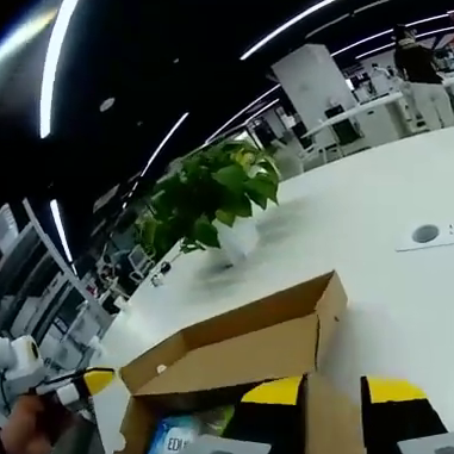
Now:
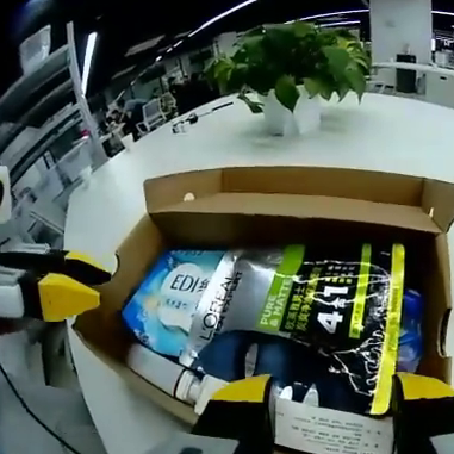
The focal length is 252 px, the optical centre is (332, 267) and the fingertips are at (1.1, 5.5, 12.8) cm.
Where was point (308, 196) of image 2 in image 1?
[239, 336]
